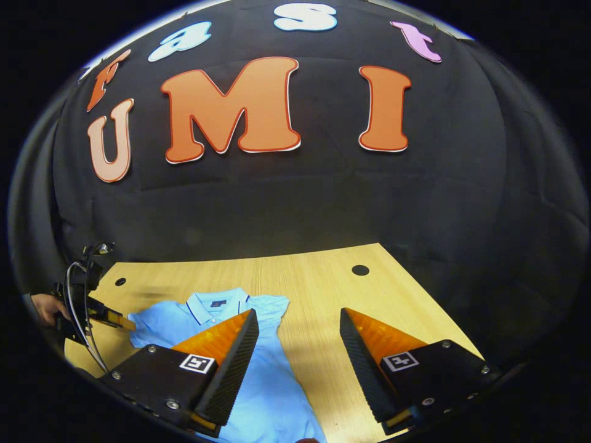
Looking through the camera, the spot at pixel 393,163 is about 498 millimetres away.
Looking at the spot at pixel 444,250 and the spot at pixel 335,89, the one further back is the spot at pixel 444,250.
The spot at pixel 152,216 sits 505 millimetres from the camera.
